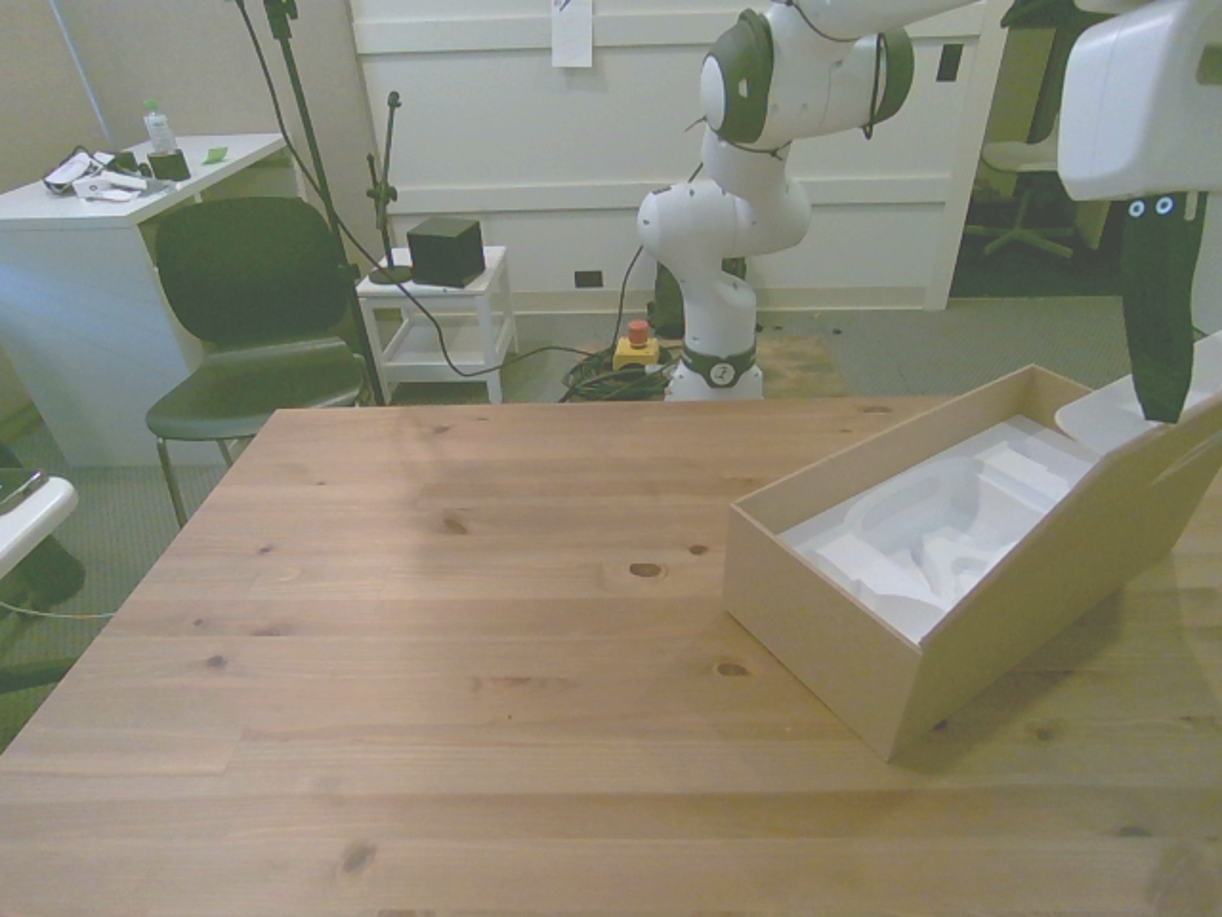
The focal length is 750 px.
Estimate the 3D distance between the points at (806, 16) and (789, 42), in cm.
3.4
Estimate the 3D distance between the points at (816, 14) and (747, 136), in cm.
13.2
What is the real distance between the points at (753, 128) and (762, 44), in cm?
7.5
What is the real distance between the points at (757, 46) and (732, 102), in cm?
5.1
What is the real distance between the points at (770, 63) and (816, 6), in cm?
6.8
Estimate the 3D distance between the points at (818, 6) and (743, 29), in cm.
9.0
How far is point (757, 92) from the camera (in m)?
0.716
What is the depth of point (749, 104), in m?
0.723
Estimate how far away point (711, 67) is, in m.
0.736
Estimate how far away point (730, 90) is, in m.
0.722
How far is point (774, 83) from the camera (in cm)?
71.5
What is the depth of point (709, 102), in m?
0.752
